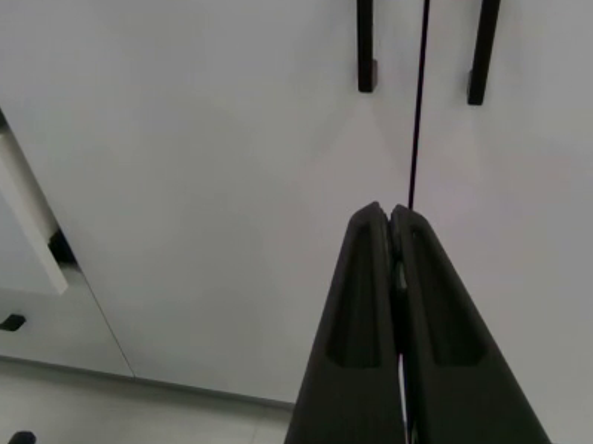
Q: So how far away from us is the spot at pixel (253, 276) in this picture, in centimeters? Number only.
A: 54.2
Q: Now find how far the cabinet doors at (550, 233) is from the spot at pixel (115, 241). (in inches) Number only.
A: 17.8
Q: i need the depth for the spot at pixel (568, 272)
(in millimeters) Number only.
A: 423
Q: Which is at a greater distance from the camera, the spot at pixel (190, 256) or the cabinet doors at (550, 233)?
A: spot at pixel (190, 256)
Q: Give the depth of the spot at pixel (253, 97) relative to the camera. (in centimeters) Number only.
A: 40.5
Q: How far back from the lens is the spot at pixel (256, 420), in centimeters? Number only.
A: 78.2
